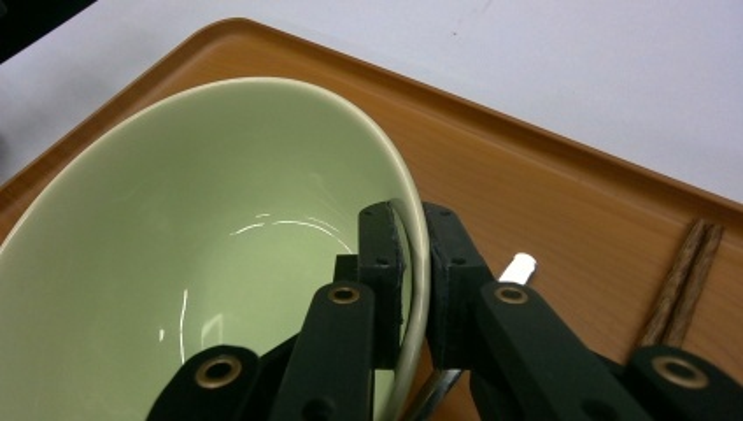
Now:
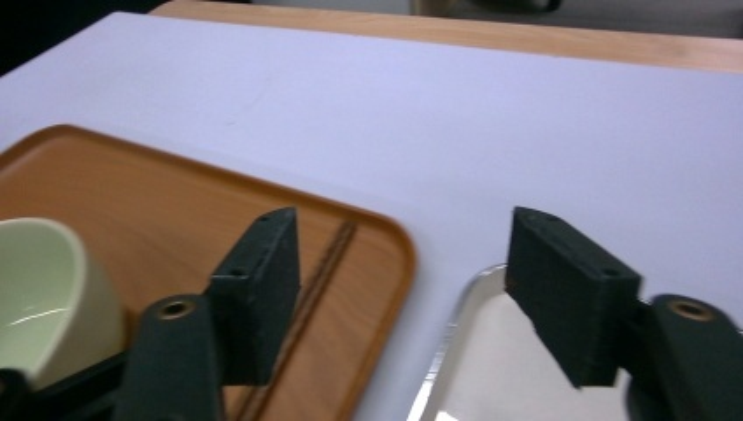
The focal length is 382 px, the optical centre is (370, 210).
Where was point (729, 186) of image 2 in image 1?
out of view
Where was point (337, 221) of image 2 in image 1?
[680, 218]
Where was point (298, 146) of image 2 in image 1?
[573, 78]
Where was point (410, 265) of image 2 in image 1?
out of view
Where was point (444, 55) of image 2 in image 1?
out of view
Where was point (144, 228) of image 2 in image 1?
hidden
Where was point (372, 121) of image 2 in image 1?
[701, 48]
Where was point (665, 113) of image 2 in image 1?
out of view
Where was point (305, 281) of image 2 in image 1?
[641, 313]
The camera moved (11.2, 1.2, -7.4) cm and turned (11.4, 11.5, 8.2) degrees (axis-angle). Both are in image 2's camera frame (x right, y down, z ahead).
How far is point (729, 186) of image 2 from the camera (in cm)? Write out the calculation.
In image 1: out of view, so can't triangulate
Depth by eye ≈ 22.1 cm
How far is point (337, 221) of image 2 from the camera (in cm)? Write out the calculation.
In image 1: (680, 218)
Lens distortion: small
Corrected for the turn = (680, 218) rotated by (-11.4, -11.5, -8.2) degrees = (576, 255)
Disparity in x = 576 - 337 = 239 px
Pixels from centre = 576 - 370 = 206 px
Depth = (focal length · move right - pixels from centre · move ahead) / disparity = (382 · 11.2 - 206 · (-7.4)) / 239 = (4278.4 - (-1524.4)) / 239 = 5802.8 / 239 = 24.3 cm
